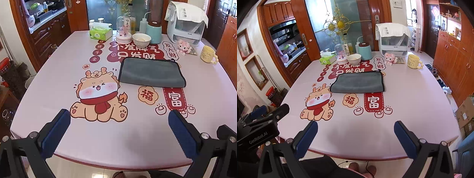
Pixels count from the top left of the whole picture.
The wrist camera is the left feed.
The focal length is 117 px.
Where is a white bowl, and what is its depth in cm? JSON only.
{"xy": [141, 40], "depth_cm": 67.2}
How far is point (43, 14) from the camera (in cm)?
129.6
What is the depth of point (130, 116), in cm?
37.9
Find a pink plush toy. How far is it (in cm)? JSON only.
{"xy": [184, 47], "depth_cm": 61.5}
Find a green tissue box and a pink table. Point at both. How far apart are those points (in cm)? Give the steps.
Green tissue box: at (101, 33), depth ≈ 72.1 cm
Pink table: at (52, 85), depth ≈ 47.9 cm
Difference in the image plane ≈ 37.7 cm
Depth difference = 72.1 - 47.9 = 24.2 cm
Straight-line distance = √(difference in the image plane² + depth difference²) = √(37.7² + 24.2²) = 44.8 cm
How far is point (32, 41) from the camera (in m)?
1.097
